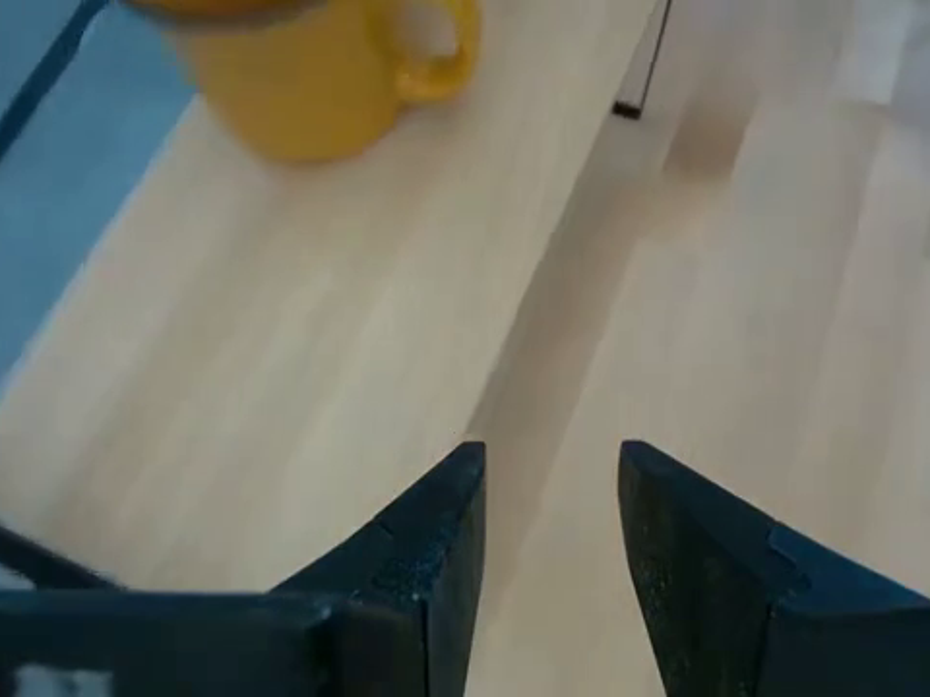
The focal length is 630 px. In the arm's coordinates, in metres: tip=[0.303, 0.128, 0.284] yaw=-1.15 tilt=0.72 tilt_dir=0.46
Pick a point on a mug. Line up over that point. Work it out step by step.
Mug: pixel (307, 70)
Going straight down, the gripper lands at: (527, 558)
Gap right in the image ≈ -0.086 m
Gap up in the image ≈ 0.173 m
Image right, in the arm's axes = (cos(yaw), sin(yaw)) = (cos(-1.15), sin(-1.15)) = (0.408, -0.913)
Image up, in the arm's axes = (-sin(yaw), cos(yaw)) = (0.913, 0.408)
Move = gap right * image right + gap up * image up = -0.086 * (0.408, -0.913) + 0.173 * (0.913, 0.408) = (0.123, 0.149) m
Target = tip + move = (0.303, 0.128) + (0.123, 0.149) = (0.426, 0.277) m
Distance to move = sqrt(0.123^2 + 0.149^2) = 0.193 m
Lined up before moving (within 0.02 m)? 0.193 >= 0.02, so no
